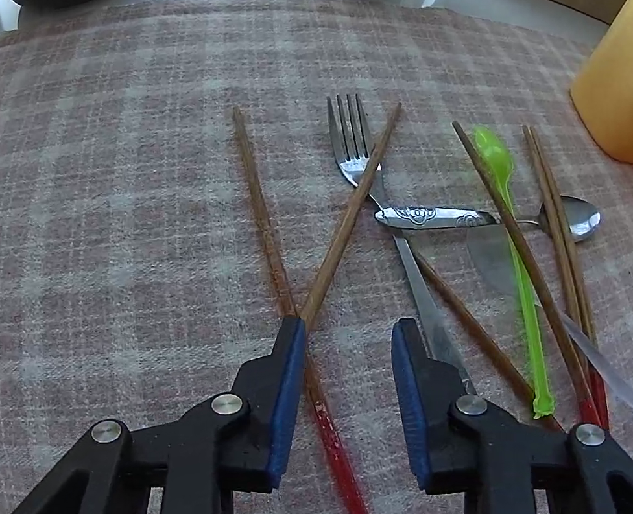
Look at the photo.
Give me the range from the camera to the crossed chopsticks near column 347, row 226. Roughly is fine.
around 19 cm
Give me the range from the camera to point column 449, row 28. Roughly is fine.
around 29 cm
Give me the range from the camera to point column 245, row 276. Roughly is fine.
around 18 cm
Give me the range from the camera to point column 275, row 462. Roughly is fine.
around 7 cm
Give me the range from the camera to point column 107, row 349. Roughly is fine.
around 15 cm
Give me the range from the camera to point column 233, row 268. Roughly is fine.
around 18 cm
